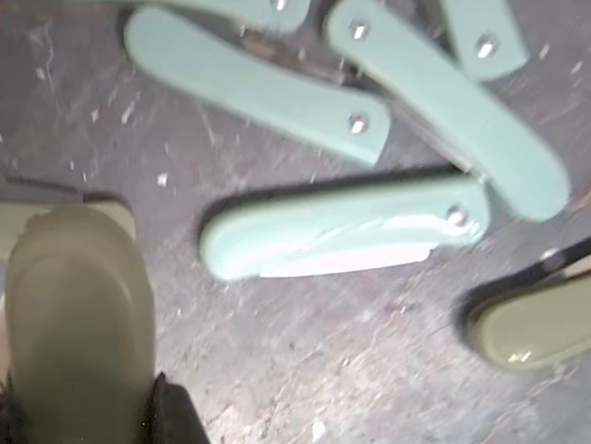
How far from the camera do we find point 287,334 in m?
0.233

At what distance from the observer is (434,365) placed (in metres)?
0.247

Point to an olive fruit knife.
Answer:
[80, 305]

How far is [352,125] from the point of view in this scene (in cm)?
22.5

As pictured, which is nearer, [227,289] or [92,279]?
[92,279]

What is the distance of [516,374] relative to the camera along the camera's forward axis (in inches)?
10.03

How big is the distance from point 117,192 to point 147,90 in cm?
3.7

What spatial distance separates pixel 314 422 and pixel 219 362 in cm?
3.7

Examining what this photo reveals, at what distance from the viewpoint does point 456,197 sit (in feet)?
0.764

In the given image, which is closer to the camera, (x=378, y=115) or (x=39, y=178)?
(x=39, y=178)

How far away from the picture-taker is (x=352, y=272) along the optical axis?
0.778ft

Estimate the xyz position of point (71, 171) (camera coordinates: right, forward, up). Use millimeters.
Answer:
(-80, 206, 16)

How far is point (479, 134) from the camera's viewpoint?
0.765ft

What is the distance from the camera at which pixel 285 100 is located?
216 millimetres

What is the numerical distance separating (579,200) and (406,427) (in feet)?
0.313

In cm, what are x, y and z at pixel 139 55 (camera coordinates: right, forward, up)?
(-5.3, 20.1, 5.4)

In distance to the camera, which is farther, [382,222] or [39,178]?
[382,222]

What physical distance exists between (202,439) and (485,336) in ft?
0.554
